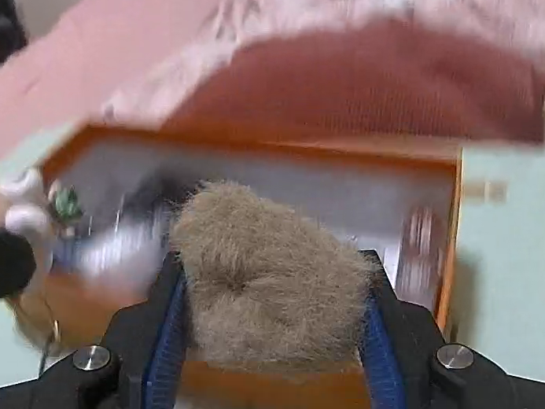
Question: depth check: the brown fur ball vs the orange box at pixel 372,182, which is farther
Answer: The orange box

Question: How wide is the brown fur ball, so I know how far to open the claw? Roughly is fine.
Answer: 4 cm

